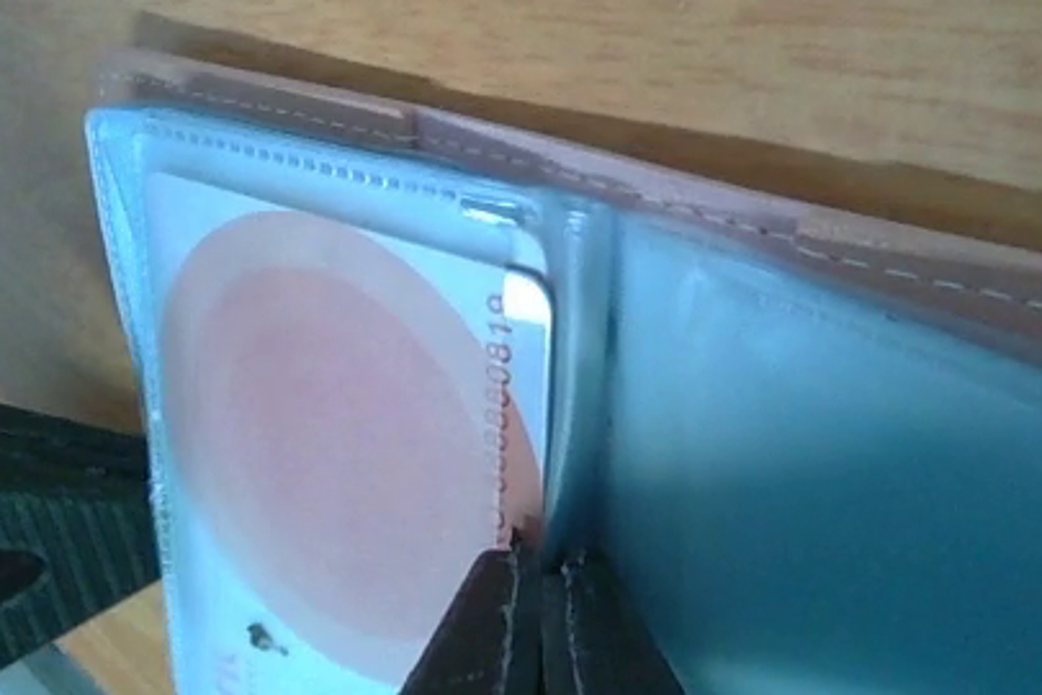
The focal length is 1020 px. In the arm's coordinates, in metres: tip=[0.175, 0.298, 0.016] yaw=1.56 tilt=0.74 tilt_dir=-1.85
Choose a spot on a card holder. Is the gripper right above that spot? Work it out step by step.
Card holder: at (940, 528)
Spot straight below the gripper: (590, 571)
Error right in the image: about 0.034 m
Error up in the image: about 0.020 m
Image right, in the arm's axes = (cos(yaw), sin(yaw)) = (cos(1.56), sin(1.56)) = (0.011, 1.000)
Image up, in the arm's axes = (-sin(yaw), cos(yaw)) = (-1.000, 0.011)
Move = error right * image right + error up * image up = 0.034 * (0.011, 1.000) + 0.020 * (-1.000, 0.011) = (-0.020, 0.034) m
Goal = tip + move = (0.175, 0.298) + (-0.020, 0.034) = (0.155, 0.332) m
Distance to move = sqrt((-0.020)^2 + 0.034^2) = 0.039 m
Lined up (within 0.02 m)? 0.039 >= 0.02, so no
